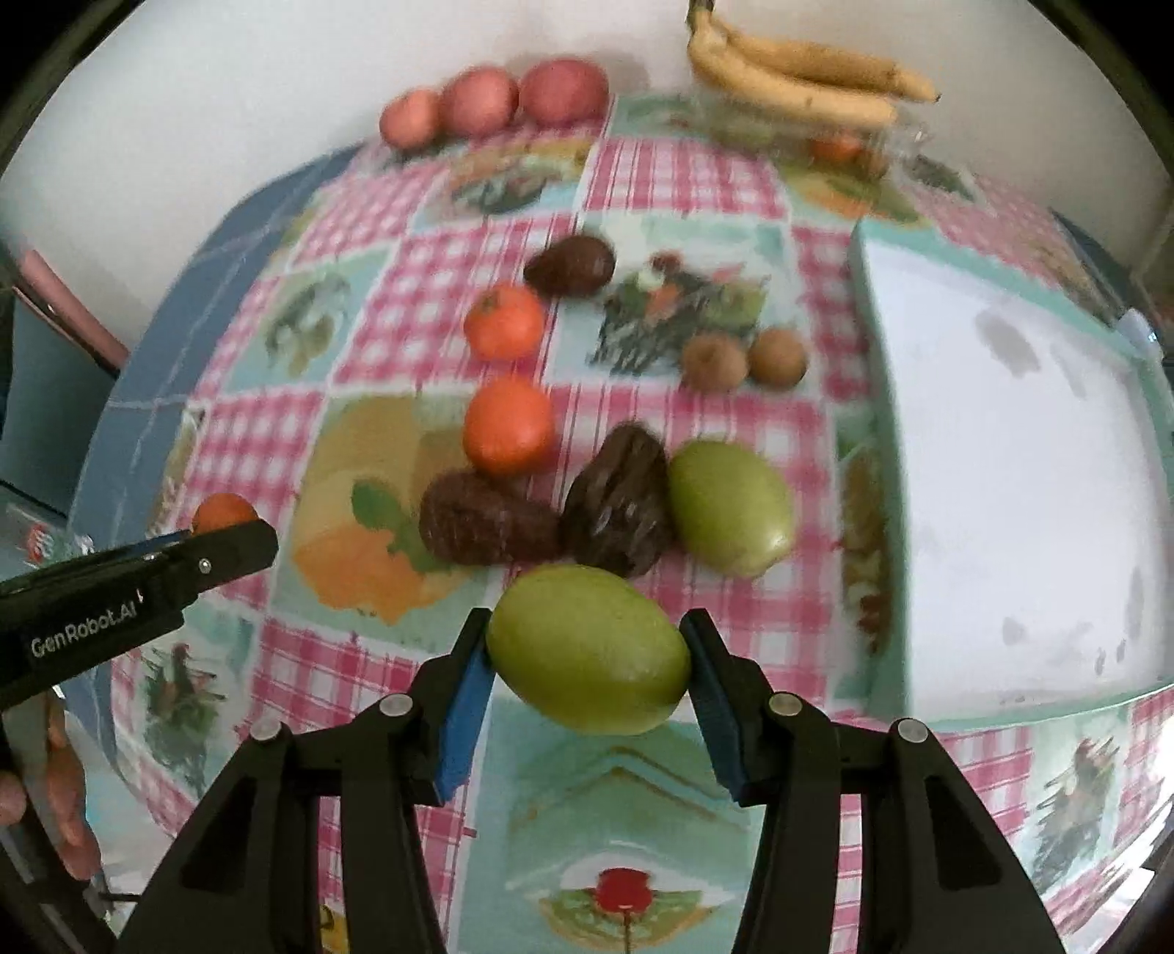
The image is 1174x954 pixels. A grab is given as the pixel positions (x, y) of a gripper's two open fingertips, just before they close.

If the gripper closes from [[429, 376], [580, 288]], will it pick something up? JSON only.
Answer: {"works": false, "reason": "blocked"}

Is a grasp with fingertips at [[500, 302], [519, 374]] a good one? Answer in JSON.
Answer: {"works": true}

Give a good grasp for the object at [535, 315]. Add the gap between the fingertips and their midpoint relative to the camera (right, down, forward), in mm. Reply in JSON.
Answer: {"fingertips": [[438, 371], [583, 307]], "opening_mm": 73, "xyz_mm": [-34, -76, 194]}

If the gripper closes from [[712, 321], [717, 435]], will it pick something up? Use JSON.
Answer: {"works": true}

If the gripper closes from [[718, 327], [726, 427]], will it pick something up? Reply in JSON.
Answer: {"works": true}

